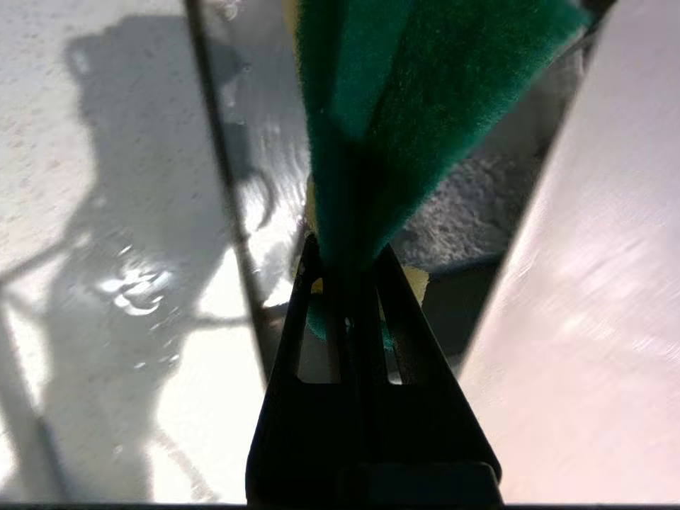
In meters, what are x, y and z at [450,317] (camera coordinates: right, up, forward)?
(0.113, -0.065, 0.483)

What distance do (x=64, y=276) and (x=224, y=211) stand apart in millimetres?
114

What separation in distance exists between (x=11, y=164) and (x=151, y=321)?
0.134m

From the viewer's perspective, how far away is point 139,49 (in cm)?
29.6

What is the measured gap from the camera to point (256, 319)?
1.090 ft

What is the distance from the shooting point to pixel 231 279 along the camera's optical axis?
321 millimetres

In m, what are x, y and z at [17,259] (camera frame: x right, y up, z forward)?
(-0.210, -0.003, 0.284)

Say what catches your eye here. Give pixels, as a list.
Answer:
- sponge (409, 100)
- board (629, 297)

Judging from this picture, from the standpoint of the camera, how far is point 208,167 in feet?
1.013

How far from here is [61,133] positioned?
283 millimetres

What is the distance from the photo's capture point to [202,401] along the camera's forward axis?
1.076 feet

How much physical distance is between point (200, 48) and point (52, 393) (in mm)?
260

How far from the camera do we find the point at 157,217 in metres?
0.304

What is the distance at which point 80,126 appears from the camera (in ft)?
0.938

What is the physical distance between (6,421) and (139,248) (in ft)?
0.430
